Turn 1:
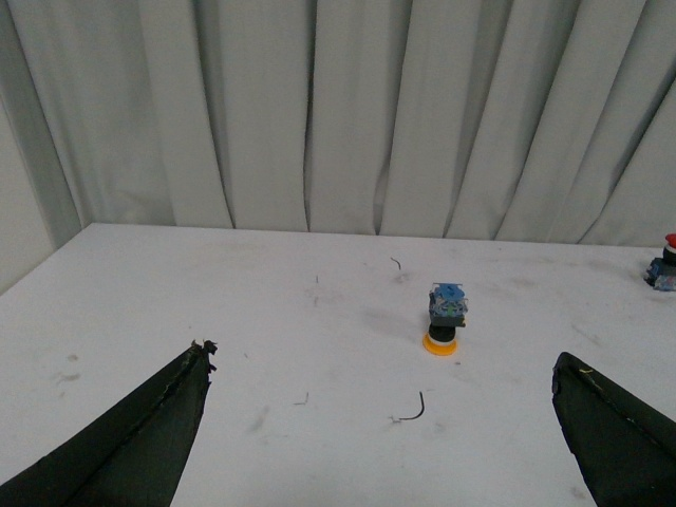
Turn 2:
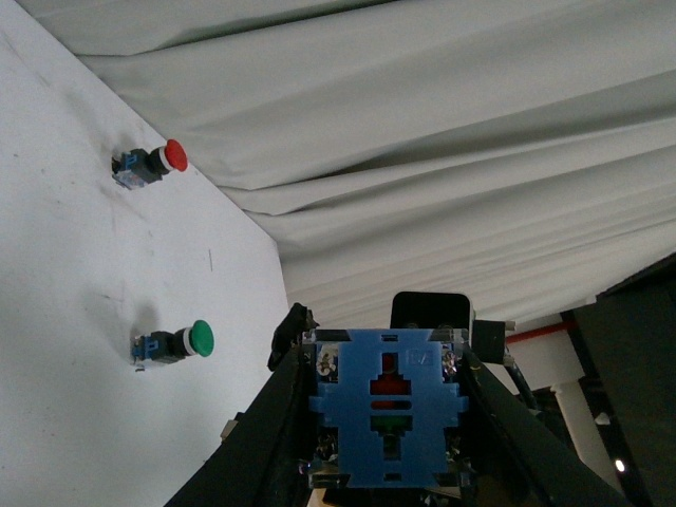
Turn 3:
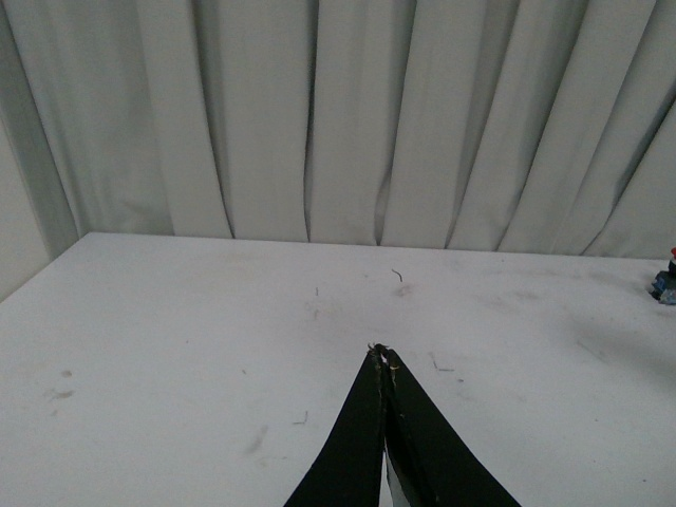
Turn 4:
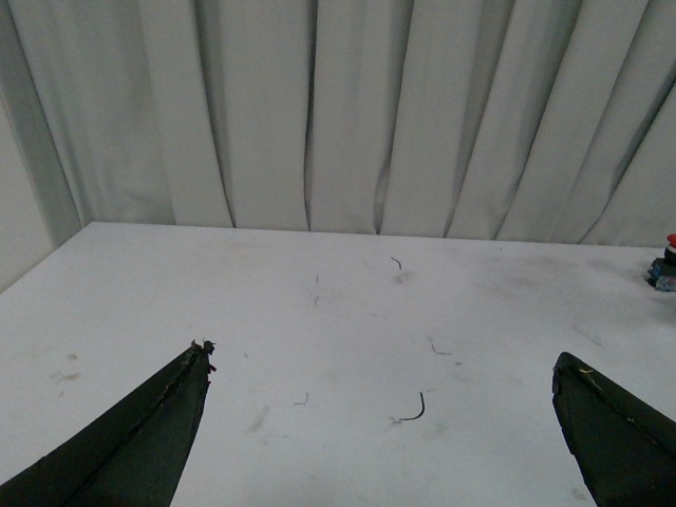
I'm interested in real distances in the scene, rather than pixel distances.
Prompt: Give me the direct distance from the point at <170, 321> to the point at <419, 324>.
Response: Between the point at <170, 321> and the point at <419, 324>, the distance is 30.3 cm.

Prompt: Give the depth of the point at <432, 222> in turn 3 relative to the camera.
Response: The distance between the lens and the point at <432, 222> in turn 3 is 66.6 cm.

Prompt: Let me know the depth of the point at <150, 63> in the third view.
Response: The camera's distance to the point at <150, 63> in the third view comes out to 52.4 cm.

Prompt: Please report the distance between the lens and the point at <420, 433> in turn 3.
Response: The point at <420, 433> in turn 3 lies at roughly 7.1 cm from the camera.

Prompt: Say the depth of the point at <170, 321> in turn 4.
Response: In camera coordinates, the point at <170, 321> in turn 4 has a depth of 50.6 cm.

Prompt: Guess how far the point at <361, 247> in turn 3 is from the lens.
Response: The distance from the camera to the point at <361, 247> in turn 3 is 69.9 cm.

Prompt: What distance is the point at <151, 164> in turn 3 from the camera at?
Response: From where the picture was taken, the point at <151, 164> in turn 3 is about 63.4 cm away.

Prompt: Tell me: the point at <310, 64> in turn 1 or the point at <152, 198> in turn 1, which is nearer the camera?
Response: Comparing the point at <310, 64> in turn 1 and the point at <152, 198> in turn 1, the smaller distance from the camera belongs to the point at <310, 64> in turn 1.

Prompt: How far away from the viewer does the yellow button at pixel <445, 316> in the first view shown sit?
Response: The yellow button at pixel <445, 316> in the first view shown has a depth from the camera of 44.8 cm.

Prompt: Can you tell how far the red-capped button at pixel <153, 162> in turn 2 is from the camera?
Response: The range from the camera to the red-capped button at pixel <153, 162> in turn 2 is 47.4 cm.

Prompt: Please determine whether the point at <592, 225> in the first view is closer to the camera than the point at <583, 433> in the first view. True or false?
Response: False.

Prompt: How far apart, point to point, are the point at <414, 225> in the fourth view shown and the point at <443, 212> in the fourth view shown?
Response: Going straight from the point at <414, 225> in the fourth view shown to the point at <443, 212> in the fourth view shown covers 5.0 cm.

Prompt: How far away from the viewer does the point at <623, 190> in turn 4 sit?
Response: Seen from the camera, the point at <623, 190> in turn 4 lies at a depth of 63.6 cm.

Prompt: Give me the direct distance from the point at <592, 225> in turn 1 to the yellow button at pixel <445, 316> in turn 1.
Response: The actual distance between the point at <592, 225> in turn 1 and the yellow button at pixel <445, 316> in turn 1 is close to 40.1 cm.

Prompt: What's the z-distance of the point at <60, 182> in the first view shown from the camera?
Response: Measured from the camera, the point at <60, 182> in the first view shown is 64.3 cm away.

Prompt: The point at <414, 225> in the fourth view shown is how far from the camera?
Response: The point at <414, 225> in the fourth view shown has a depth from the camera of 69.3 cm.

